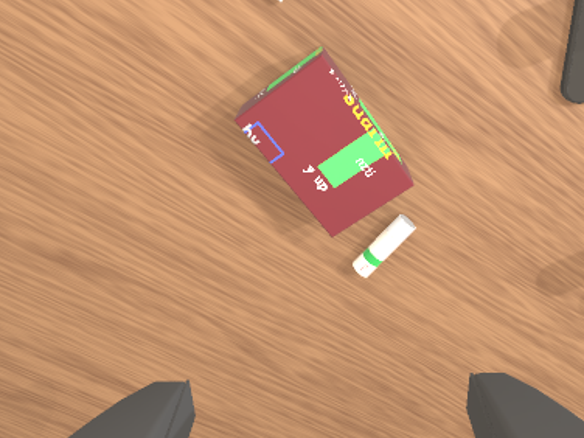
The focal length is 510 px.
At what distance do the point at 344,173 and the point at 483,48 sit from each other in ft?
0.366

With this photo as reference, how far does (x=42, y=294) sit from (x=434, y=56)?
12.63 inches

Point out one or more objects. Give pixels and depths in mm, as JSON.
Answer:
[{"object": "box", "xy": [325, 143], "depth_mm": 294}, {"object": "battery", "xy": [384, 246], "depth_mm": 345}]

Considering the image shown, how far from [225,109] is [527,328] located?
11.01 inches

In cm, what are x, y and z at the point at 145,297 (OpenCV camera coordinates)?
(-10.7, 5.8, 39.3)

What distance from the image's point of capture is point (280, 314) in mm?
394

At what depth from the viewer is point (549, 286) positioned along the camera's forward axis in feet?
1.211

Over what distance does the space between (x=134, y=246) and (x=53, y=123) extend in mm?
95

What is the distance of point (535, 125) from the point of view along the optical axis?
0.314 metres

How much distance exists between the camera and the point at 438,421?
0.439m

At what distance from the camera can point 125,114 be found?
12.94 inches

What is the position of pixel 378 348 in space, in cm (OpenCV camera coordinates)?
(6.9, 10.3, 40.5)

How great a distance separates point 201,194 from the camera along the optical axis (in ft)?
1.152

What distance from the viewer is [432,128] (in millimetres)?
320

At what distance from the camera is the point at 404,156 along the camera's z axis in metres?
0.329
